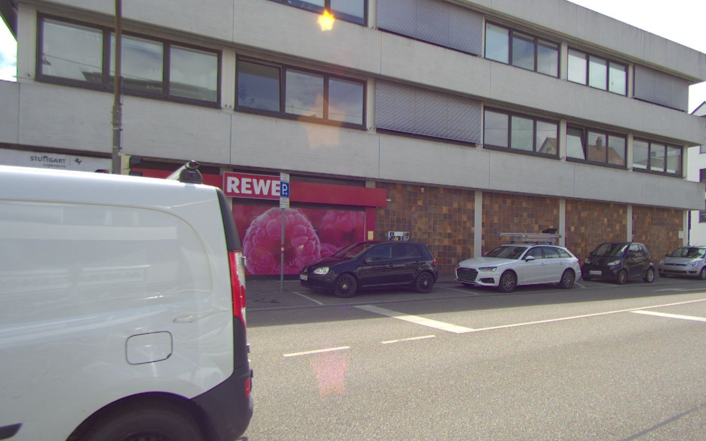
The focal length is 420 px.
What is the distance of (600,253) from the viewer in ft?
54.6

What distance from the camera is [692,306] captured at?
9757 millimetres

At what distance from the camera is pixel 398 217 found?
16192 mm

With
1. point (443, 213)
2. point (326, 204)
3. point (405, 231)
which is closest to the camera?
point (326, 204)

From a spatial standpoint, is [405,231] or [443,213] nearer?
[405,231]

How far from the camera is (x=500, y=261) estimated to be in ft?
42.1

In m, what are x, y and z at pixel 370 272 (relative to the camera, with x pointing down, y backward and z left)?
(1.34, -11.21, -0.47)

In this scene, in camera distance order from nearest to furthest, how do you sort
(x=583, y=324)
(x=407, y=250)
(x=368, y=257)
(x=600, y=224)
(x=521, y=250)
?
(x=583, y=324), (x=368, y=257), (x=407, y=250), (x=521, y=250), (x=600, y=224)

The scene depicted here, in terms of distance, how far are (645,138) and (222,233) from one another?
27925 mm

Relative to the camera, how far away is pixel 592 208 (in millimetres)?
21591

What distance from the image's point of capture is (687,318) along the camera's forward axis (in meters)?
8.13

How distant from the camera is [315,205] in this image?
14.7 meters

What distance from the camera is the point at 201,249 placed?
2264 millimetres

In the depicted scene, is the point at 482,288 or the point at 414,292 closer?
the point at 414,292

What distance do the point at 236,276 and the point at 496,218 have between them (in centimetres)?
1757

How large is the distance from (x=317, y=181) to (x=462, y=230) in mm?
6888

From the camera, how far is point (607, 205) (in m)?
22.1

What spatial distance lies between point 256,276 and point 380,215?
13550mm

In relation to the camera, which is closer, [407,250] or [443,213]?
[407,250]

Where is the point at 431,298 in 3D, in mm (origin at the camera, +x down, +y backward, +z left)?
(1951, -10897, -2027)

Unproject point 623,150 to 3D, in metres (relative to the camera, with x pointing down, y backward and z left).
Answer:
(-3.57, -22.86, -14.41)

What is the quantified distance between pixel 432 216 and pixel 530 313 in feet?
28.9

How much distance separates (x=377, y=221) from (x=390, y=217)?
1.95ft
